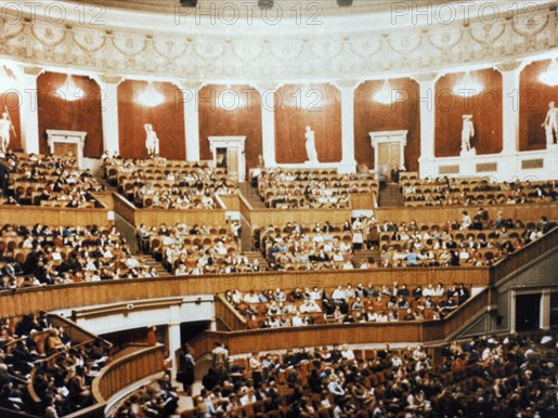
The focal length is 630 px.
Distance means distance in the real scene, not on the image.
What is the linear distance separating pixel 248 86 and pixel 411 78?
418 cm

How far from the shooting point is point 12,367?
625 centimetres

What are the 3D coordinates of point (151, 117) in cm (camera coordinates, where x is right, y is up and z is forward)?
(-326, 234, 1602)

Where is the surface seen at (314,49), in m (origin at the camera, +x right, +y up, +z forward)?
(0.92, 4.11, 16.12)

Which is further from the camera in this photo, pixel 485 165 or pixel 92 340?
pixel 485 165

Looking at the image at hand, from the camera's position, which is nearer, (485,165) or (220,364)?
(220,364)

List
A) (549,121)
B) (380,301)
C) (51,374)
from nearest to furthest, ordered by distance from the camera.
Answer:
(51,374) → (380,301) → (549,121)

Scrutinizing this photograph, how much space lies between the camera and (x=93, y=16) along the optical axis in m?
15.0

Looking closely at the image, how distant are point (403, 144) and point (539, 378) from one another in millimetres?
8996

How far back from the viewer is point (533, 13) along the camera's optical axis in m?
14.0

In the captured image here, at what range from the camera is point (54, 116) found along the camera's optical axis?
1477 centimetres

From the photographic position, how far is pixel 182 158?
53.3ft

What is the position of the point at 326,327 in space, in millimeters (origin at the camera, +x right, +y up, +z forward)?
(808, -2010, 10631)

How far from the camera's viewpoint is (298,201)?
13.6 m

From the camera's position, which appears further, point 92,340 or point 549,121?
point 549,121

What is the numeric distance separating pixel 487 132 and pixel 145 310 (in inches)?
364

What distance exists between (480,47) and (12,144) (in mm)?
11097

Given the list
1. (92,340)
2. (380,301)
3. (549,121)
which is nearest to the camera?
(92,340)

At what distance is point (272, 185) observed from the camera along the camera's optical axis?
14375mm

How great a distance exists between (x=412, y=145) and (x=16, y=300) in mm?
10901

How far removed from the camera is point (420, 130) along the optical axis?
630 inches

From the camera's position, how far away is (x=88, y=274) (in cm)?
986

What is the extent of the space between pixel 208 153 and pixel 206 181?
2.42 meters
